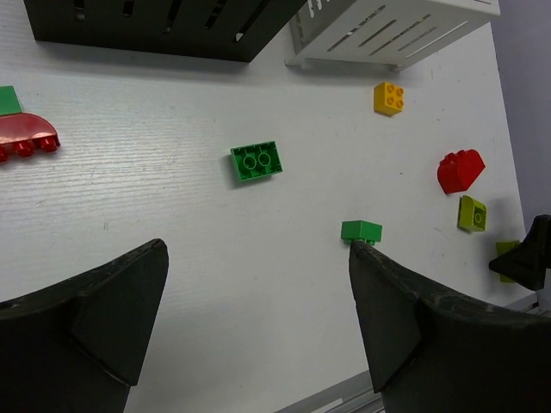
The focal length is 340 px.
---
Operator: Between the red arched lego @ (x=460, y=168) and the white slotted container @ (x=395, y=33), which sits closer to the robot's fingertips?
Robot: the white slotted container
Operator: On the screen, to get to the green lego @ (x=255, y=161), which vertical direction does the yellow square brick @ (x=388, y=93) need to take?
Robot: down
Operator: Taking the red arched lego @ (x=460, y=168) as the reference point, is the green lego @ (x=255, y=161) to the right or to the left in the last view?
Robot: left
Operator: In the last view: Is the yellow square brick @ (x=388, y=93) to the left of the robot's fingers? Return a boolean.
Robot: false
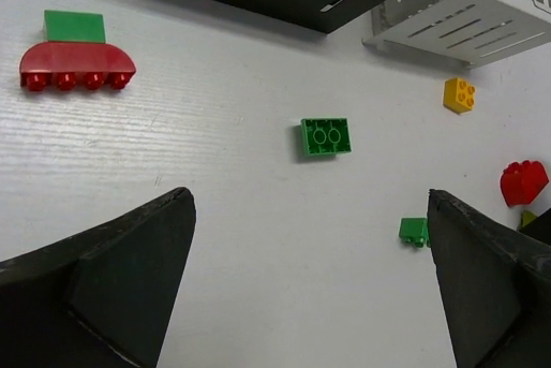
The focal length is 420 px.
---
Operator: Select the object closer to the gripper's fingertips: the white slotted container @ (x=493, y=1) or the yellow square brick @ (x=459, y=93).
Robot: the white slotted container
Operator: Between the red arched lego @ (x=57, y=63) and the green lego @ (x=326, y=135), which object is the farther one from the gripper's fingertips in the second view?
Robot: the green lego
